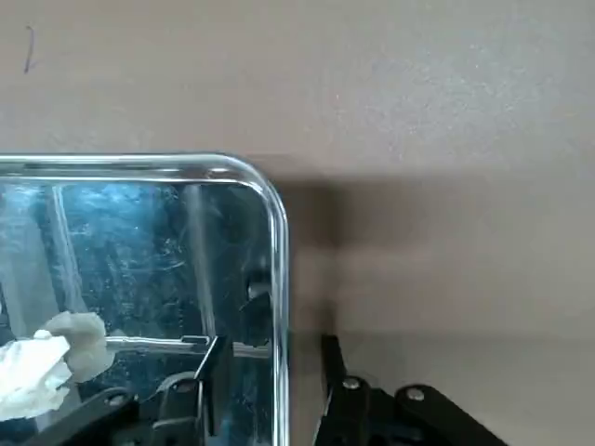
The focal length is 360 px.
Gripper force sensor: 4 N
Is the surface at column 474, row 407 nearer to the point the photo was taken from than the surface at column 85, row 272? yes
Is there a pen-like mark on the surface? Yes, at the upper left.
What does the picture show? A black gripper is over the edge of a shiny, clear or metallic tray with crumpled white material in it, on a plain brownish surface.
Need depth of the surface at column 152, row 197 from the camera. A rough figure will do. 15 centimeters
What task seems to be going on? Possibly gripping the tray's edge or handling the white material.
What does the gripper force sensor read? 4 N
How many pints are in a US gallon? 8 pints
